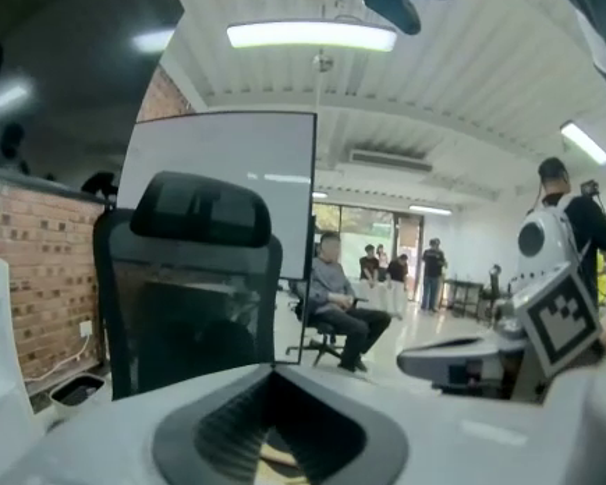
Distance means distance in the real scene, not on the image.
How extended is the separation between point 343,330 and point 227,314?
104.8 centimetres

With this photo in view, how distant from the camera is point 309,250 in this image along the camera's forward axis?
0.921 m

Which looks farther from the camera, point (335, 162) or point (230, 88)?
point (335, 162)

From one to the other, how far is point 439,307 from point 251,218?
4.676 m

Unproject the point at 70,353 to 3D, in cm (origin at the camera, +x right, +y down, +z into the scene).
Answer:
(-119.2, 56.9, 59.1)

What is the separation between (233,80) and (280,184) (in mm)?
1995

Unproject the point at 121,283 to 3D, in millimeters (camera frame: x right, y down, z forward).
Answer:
(-356, 77, 316)

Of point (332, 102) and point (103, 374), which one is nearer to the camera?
point (103, 374)

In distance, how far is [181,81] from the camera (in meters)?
1.570

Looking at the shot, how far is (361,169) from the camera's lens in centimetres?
354.5

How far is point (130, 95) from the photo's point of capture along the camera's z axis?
325 millimetres

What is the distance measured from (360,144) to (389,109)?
3.238 feet

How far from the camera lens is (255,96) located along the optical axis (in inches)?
87.08

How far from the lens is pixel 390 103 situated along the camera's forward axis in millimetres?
2245

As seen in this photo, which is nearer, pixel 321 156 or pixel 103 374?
pixel 103 374

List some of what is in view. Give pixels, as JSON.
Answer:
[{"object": "hangers", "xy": [282, 460]}]

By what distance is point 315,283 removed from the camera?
1.622 meters

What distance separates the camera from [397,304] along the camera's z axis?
349.8cm
